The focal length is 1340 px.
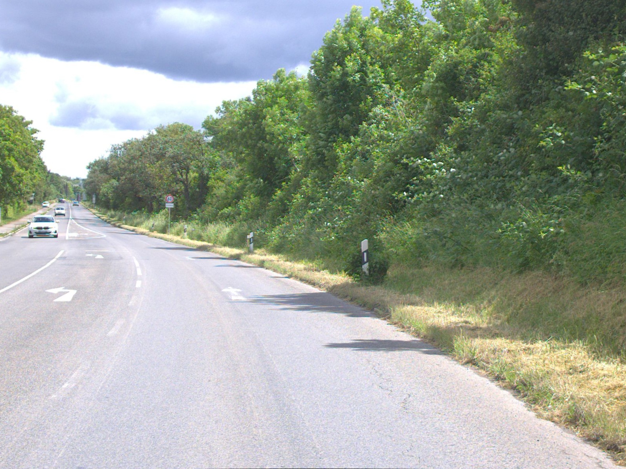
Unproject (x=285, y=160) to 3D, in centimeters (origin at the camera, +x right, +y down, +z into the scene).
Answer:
(-138, -364, 6671)

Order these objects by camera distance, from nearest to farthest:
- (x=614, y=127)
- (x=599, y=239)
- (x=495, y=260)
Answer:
(x=599, y=239), (x=614, y=127), (x=495, y=260)

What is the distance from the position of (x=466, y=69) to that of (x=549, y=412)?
24.0 meters

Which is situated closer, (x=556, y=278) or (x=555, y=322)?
(x=555, y=322)

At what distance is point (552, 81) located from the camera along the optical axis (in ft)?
79.3

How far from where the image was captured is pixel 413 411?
1036cm

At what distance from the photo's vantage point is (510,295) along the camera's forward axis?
18.7 m

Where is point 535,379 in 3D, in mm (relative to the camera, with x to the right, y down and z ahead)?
(1873, 1212, 11287)

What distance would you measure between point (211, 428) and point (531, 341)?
5556 millimetres

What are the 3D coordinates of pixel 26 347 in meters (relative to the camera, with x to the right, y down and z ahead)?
(-3.23, 1.27, 15.09)

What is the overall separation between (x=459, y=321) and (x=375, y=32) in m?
37.5

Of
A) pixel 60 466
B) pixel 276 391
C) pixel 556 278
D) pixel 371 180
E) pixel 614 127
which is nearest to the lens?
pixel 60 466

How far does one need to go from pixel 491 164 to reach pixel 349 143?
2327cm

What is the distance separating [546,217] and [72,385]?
8.34 metres

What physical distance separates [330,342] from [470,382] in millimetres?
4044

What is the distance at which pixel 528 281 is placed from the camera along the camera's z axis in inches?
751

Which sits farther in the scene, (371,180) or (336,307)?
(371,180)

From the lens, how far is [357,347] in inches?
600

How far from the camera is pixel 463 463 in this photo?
324 inches

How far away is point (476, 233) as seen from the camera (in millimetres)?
24273

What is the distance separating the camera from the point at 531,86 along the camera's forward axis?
24.9 metres

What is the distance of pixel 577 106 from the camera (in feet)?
72.2
